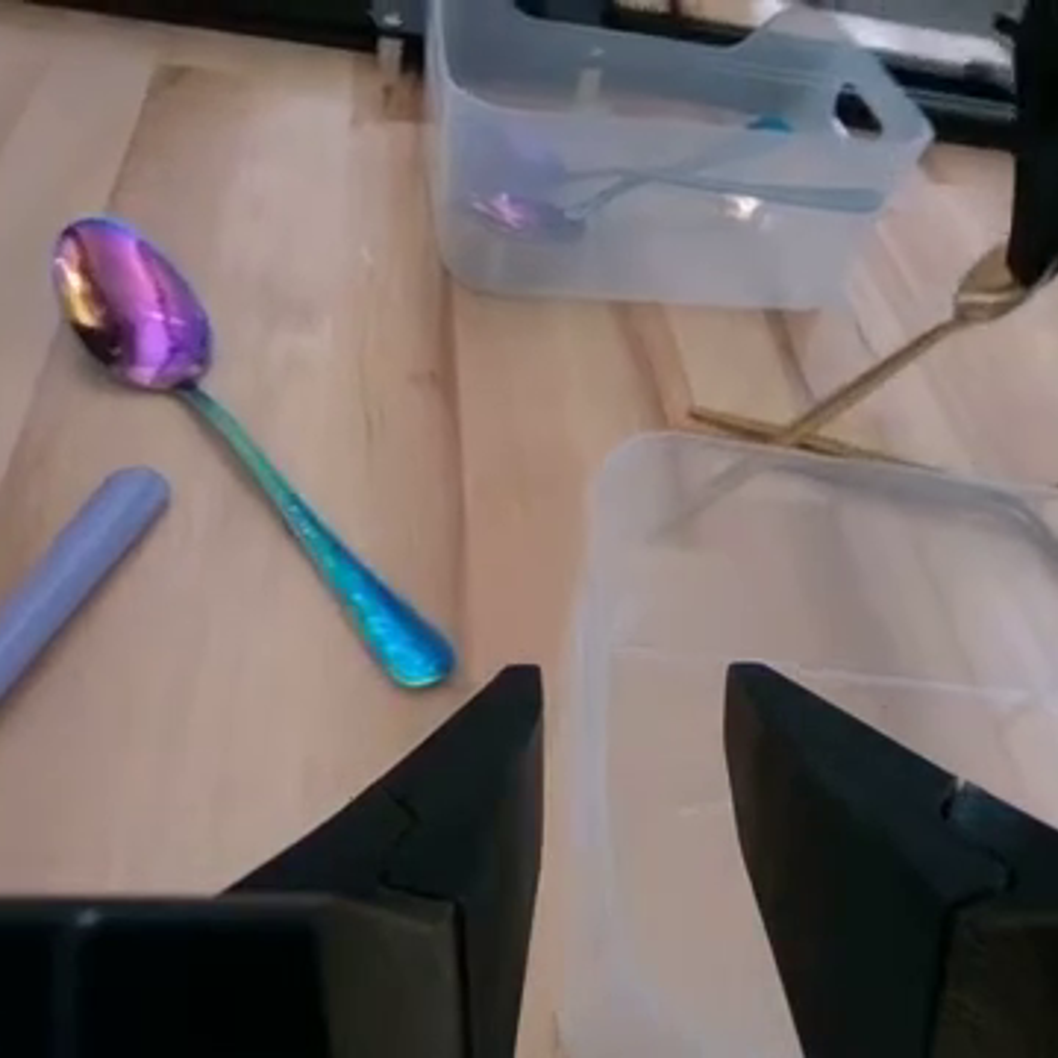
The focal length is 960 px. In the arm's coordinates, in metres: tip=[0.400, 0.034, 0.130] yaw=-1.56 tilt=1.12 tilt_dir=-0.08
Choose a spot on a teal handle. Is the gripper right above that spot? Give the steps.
Teal handle: at (404, 642)
Spot straight below the gripper: (482, 1044)
Gap right in the picture ≈ -0.030 m
Gap up in the picture ≈ 0.100 m
Picture right, in the arm's axes = (cos(yaw), sin(yaw)) = (cos(-1.56), sin(-1.56)) = (0.011, -1.000)
Picture up, in the arm's axes = (-sin(yaw), cos(yaw)) = (1.000, 0.011)
Move = gap right * picture right + gap up * picture up = -0.030 * (0.011, -1.000) + 0.100 * (1.000, 0.011) = (0.100, 0.031) m
New position = tip + move = (0.400, 0.034) + (0.100, 0.031) = (0.500, 0.065) m
Length of the move = sqrt(0.100^2 + 0.031^2) = 0.105 m
Lined up (within 0.02 m)? 0.105 >= 0.02, so no
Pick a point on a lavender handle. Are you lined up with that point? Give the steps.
Lavender handle: at (98, 539)
Spot straight below the gripper: (482, 1044)
Gap right in the picture ≈ -0.119 m
Gap up in the picture ≈ 0.120 m
Picture right, in the arm's axes = (cos(yaw), sin(yaw)) = (cos(-1.56), sin(-1.56)) = (0.011, -1.000)
Picture up, in the arm's axes = (-sin(yaw), cos(yaw)) = (1.000, 0.011)
Move = gap right * picture right + gap up * picture up = -0.119 * (0.011, -1.000) + 0.120 * (1.000, 0.011) = (0.119, 0.120) m
New position = tip + move = (0.400, 0.034) + (0.119, 0.120) = (0.519, 0.154) m
Length of the move = sqrt(0.119^2 + 0.120^2) = 0.169 m
Lined up (within 0.02 m)? 0.169 >= 0.02, so no
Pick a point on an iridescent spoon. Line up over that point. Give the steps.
Iridescent spoon: at (130, 304)
Spot straight below the gripper: (482, 1044)
Gap right in the picture ≈ -0.132 m
Gap up in the picture ≈ 0.203 m
Picture right, in the arm's axes = (cos(yaw), sin(yaw)) = (cos(-1.56), sin(-1.56)) = (0.011, -1.000)
Picture up, in the arm's axes = (-sin(yaw), cos(yaw)) = (1.000, 0.011)
Move = gap right * picture right + gap up * picture up = -0.132 * (0.011, -1.000) + 0.203 * (1.000, 0.011) = (0.202, 0.134) m
New position = tip + move = (0.400, 0.034) + (0.202, 0.134) = (0.602, 0.168) m
Length of the move = sqrt(0.202^2 + 0.134^2) = 0.242 m
Lined up to begin with (within 0.02 m)? 0.242 >= 0.02, so no
